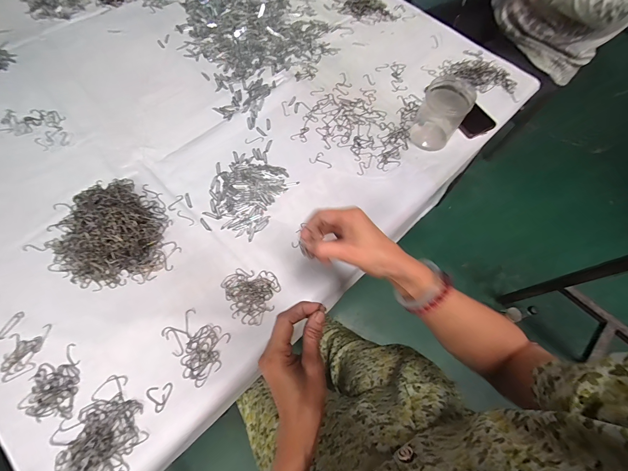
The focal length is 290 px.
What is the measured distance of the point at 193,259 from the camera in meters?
0.503

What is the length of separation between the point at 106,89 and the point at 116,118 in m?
0.094

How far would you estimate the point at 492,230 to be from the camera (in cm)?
148.0

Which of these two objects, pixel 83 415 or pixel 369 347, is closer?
pixel 83 415

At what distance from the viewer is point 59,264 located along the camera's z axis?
0.488m

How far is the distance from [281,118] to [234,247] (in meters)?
0.310

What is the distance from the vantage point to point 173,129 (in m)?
0.609

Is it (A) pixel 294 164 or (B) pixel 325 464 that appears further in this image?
(A) pixel 294 164

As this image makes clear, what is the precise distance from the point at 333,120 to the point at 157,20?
0.539 metres

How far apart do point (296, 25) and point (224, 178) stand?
1.581 feet

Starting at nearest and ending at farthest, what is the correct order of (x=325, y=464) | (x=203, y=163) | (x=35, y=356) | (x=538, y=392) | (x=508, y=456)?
(x=508, y=456) < (x=538, y=392) < (x=325, y=464) < (x=35, y=356) < (x=203, y=163)

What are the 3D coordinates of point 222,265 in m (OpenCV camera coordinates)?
(-0.157, 0.051, 0.499)

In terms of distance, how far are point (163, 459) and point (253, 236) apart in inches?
13.46

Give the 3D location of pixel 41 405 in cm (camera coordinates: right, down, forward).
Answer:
(-38.1, 23.9, 40.5)

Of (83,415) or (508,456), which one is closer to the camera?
(508,456)

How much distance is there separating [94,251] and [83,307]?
0.299 feet

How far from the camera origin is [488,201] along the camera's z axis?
135.0 centimetres

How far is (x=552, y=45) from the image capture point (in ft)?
2.416

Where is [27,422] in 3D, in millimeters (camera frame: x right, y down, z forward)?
(-391, 255, 395)

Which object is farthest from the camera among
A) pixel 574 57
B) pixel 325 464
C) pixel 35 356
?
pixel 574 57

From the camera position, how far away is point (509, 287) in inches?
52.31

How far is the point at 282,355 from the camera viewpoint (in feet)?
0.895

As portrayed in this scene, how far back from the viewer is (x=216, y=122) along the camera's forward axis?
622 millimetres
